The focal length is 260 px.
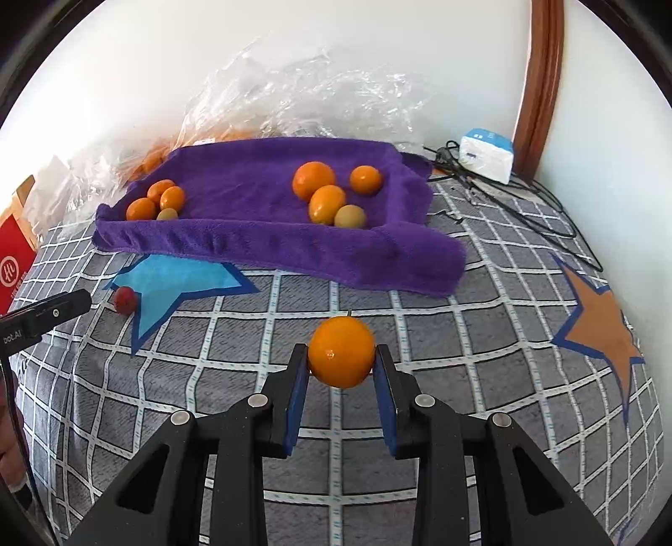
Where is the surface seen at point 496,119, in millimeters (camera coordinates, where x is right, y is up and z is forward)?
(333, 356, 395)

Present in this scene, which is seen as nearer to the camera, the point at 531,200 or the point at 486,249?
the point at 486,249

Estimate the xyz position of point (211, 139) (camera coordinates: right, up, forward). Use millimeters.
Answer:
(-218, 247, 345)

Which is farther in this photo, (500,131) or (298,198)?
(500,131)

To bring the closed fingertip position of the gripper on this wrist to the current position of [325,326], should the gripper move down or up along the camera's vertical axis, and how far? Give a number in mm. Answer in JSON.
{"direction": "up", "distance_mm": 19}

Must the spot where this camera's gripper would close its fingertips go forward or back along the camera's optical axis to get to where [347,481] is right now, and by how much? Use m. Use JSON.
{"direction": "back", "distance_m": 0.028}

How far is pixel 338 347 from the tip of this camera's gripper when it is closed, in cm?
2.7

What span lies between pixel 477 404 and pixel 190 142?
1.735 feet

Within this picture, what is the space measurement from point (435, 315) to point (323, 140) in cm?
27.2

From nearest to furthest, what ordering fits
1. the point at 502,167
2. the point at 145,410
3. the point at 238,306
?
the point at 145,410 → the point at 238,306 → the point at 502,167

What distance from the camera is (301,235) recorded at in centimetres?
17.6

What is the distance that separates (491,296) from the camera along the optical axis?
0.564ft

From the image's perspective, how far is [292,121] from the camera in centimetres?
33.7

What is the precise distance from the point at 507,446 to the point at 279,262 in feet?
0.593

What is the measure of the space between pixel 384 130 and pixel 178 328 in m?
0.402

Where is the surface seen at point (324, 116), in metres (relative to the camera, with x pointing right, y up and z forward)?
(-0.025, 0.268, 0.346)

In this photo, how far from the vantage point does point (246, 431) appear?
0.204 ft

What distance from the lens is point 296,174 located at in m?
0.237

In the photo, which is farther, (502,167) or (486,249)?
(502,167)

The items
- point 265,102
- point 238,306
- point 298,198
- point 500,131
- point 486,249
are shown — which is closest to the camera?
point 238,306

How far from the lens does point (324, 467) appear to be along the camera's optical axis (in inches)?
4.20

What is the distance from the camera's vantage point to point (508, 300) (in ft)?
0.536

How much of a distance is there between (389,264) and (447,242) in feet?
0.141

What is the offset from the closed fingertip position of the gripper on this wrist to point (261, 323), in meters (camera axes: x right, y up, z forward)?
(-0.054, 0.012, 0.037)

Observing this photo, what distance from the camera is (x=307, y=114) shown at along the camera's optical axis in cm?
34.9

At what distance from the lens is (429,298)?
0.179 meters

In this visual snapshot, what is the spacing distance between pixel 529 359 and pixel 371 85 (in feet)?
1.302
